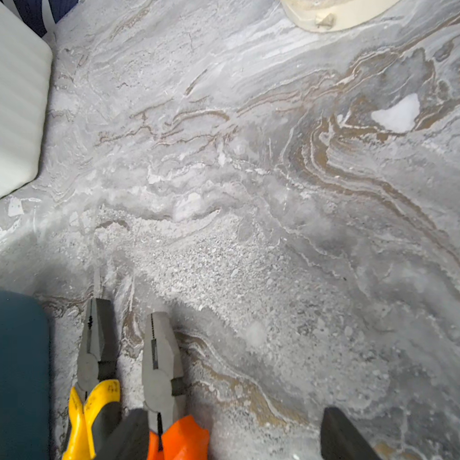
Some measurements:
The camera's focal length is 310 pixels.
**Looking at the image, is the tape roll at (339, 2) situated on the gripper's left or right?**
right

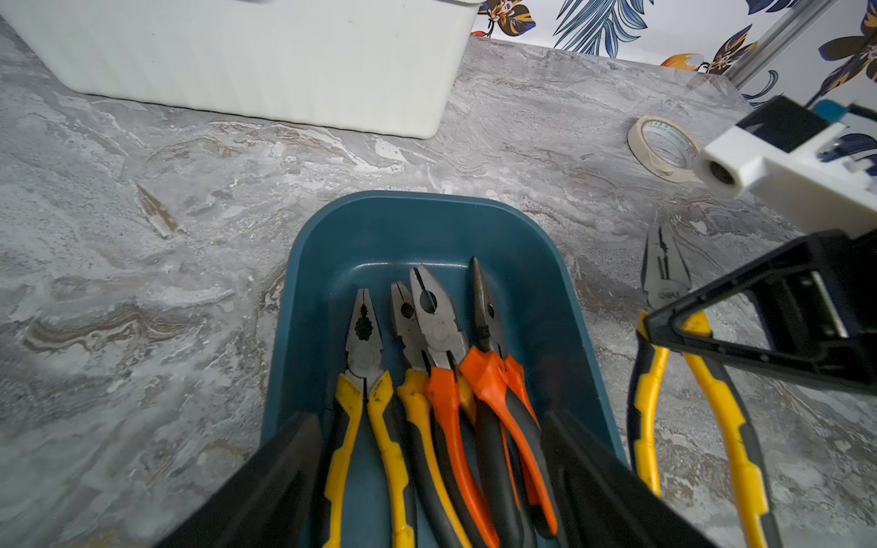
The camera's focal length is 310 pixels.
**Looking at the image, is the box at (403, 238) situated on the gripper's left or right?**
left

